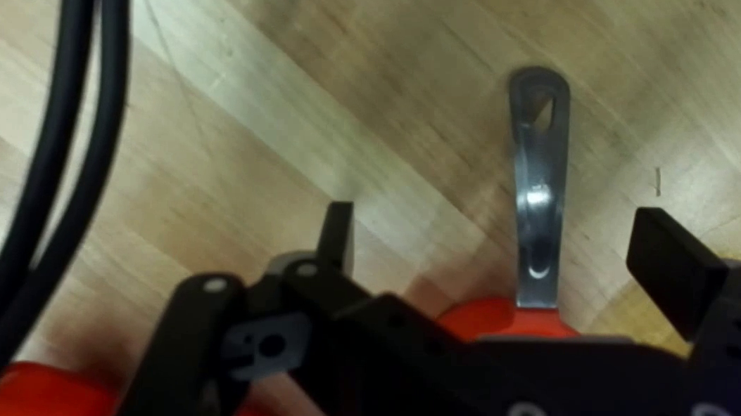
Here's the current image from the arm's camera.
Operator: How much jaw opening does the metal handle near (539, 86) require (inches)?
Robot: roughly 0.6 inches
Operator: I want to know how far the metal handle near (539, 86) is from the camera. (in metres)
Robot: 0.167 metres or so.
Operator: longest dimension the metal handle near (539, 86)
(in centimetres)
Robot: I'd say 7.7 centimetres.
